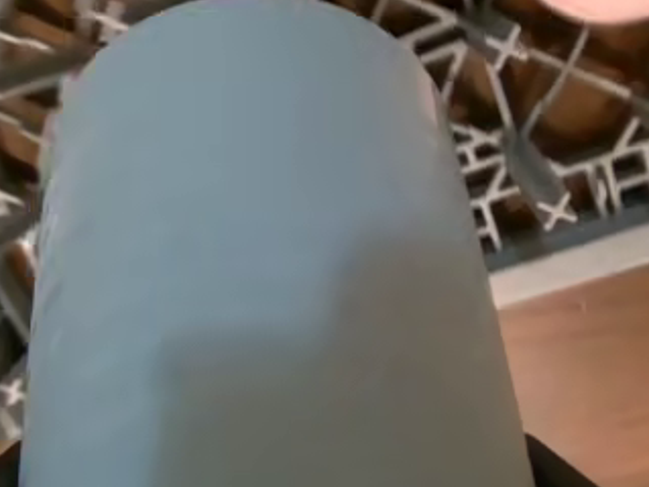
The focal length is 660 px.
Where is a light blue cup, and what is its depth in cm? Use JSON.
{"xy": [273, 274], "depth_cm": 7.5}
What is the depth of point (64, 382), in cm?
7.8
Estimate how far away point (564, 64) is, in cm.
26.1
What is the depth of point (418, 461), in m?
0.070
